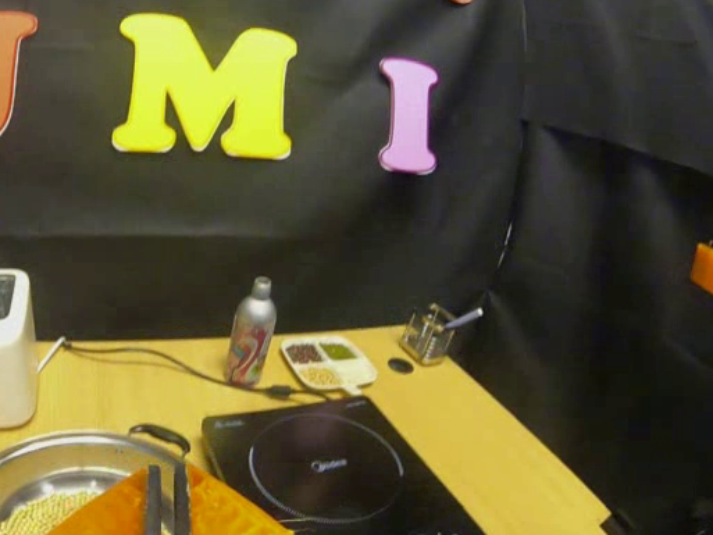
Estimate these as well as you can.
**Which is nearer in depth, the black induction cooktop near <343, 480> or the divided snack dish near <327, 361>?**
black induction cooktop

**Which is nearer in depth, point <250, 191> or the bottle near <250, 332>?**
bottle near <250, 332>

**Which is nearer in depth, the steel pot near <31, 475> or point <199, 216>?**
steel pot near <31, 475>

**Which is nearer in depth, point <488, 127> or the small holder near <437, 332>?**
small holder near <437, 332>

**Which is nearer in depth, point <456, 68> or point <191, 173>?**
point <191, 173>

